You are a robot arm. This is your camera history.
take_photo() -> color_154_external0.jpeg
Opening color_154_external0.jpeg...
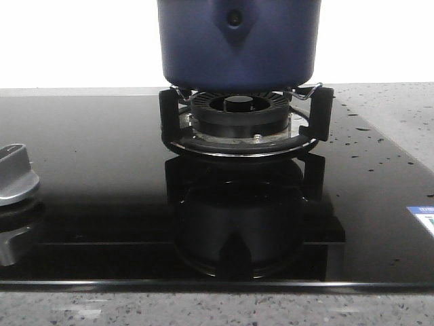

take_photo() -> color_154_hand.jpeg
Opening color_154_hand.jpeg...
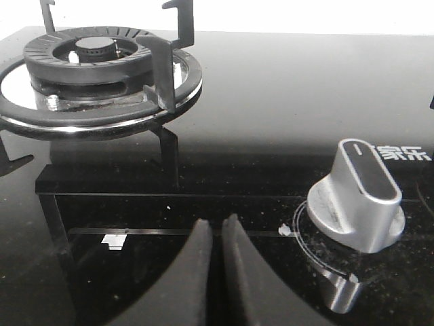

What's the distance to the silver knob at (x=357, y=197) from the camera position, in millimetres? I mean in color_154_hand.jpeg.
141
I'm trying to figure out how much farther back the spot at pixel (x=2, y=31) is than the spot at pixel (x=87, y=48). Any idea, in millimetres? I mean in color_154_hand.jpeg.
198
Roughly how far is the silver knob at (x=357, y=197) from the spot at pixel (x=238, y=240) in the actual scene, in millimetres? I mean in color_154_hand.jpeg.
73
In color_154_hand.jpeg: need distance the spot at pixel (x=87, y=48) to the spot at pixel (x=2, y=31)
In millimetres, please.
294
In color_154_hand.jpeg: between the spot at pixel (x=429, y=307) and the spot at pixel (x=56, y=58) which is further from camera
spot at pixel (x=56, y=58)
